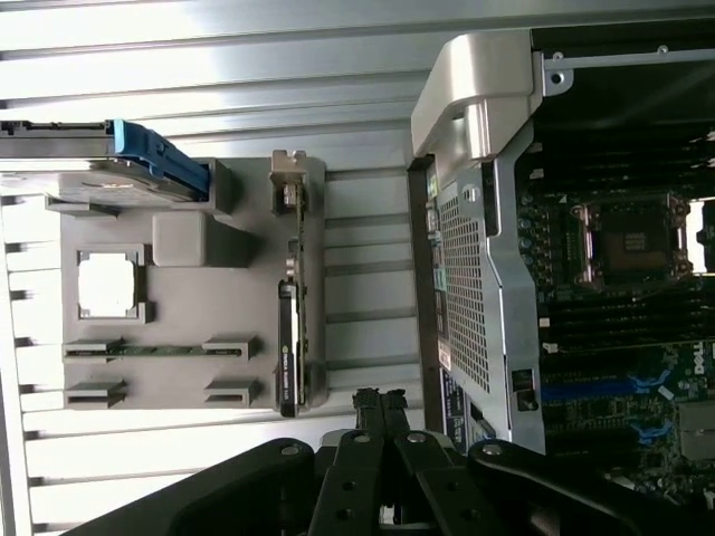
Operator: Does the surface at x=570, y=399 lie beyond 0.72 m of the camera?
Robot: no
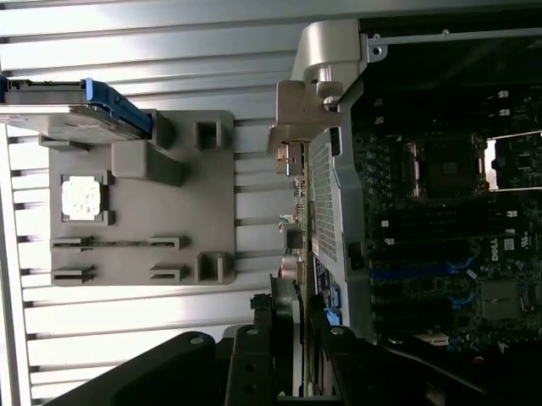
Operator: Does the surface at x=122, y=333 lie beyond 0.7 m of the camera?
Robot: no
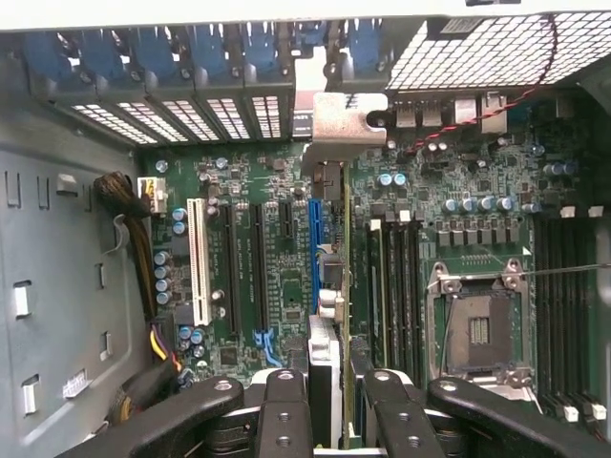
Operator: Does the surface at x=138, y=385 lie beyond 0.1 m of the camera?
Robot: yes
